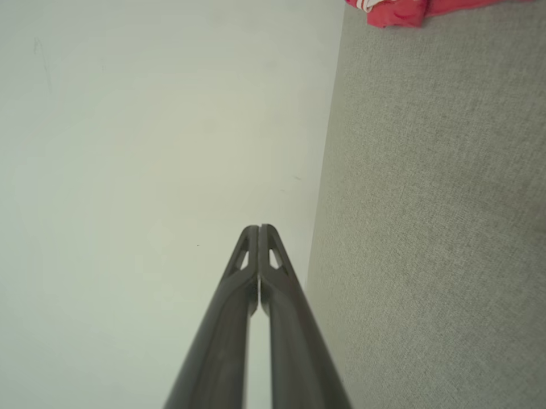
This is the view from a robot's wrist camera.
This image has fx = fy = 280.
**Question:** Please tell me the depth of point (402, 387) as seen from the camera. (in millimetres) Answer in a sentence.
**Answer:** Relative to the camera, point (402, 387) sits at a depth of 209 mm.

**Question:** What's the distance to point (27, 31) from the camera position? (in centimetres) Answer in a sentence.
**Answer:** In camera coordinates, point (27, 31) has a depth of 40 cm.

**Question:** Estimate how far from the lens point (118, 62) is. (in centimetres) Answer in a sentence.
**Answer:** From where the picture was taken, point (118, 62) is about 44 cm away.

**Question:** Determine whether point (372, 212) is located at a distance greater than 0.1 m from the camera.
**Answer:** Yep

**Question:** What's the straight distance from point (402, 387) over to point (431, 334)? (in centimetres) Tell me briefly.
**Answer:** Straight-line distance, point (402, 387) to point (431, 334): 6 cm.

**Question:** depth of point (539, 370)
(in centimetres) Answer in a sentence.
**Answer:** In this image, the depth of point (539, 370) is roughly 12 cm.

